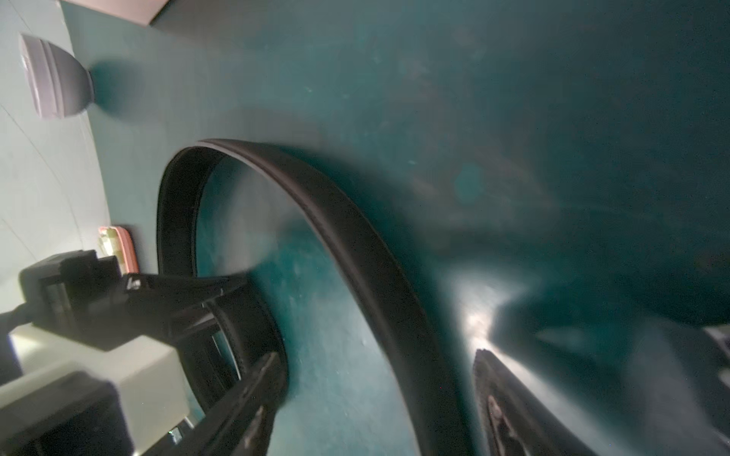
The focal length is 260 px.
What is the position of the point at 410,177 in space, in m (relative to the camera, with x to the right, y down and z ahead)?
(0.019, -0.020, 0.116)

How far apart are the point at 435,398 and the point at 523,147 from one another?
99 mm

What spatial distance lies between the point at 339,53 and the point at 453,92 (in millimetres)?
65

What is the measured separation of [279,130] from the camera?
0.543 feet

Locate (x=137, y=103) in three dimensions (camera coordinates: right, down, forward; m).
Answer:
(-0.297, -0.143, 0.326)

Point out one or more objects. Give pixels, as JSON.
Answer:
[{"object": "belt", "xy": [356, 244]}]

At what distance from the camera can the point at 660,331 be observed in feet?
0.25

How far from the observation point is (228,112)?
0.653ft

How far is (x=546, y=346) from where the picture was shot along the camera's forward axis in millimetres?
94

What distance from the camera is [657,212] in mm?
72

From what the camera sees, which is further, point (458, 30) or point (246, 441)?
point (458, 30)

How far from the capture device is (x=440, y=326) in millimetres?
118

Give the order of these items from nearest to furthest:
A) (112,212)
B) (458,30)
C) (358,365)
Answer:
(458,30)
(358,365)
(112,212)

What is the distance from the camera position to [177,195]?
23.2cm

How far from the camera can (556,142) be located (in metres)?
0.08

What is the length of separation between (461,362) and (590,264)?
0.06 metres

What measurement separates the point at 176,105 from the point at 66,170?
0.49 meters

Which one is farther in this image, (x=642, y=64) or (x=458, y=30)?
(x=458, y=30)
